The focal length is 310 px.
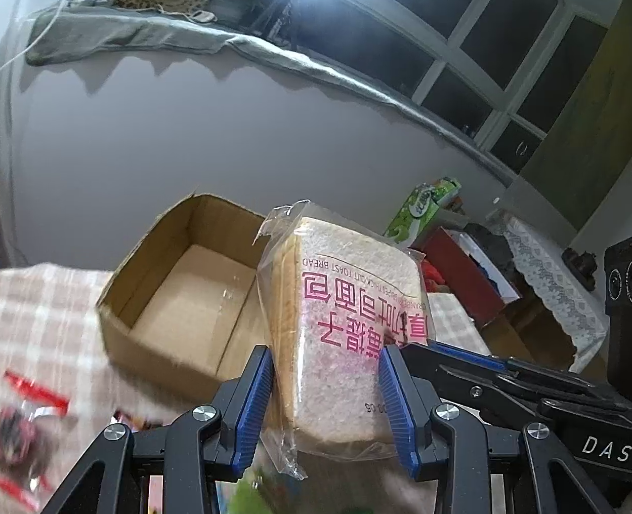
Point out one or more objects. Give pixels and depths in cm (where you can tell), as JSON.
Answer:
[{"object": "lace cloth", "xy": [551, 280]}, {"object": "bagged toast bread", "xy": [348, 336], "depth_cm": 11.6}]

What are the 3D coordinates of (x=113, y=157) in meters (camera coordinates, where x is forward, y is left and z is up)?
(0.518, 0.415, 0.208)

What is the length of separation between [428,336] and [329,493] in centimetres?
15.0

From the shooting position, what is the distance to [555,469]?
0.05m

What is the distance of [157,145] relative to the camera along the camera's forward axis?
1.795ft

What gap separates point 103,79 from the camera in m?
0.41

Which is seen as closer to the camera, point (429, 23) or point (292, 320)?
point (292, 320)

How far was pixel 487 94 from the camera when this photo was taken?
1.59 meters

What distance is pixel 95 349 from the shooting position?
0.19 m

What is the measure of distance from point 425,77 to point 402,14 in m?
0.41

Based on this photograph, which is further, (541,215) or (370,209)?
(541,215)

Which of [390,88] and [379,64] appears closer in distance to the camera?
[379,64]

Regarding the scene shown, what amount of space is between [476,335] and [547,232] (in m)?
1.47

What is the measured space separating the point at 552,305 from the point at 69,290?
4.412 feet

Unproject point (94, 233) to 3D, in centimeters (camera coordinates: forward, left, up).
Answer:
(60.5, 52.8, 6.2)

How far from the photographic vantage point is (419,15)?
115.7cm

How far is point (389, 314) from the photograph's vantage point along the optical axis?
135 millimetres

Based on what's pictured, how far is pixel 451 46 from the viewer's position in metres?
1.30
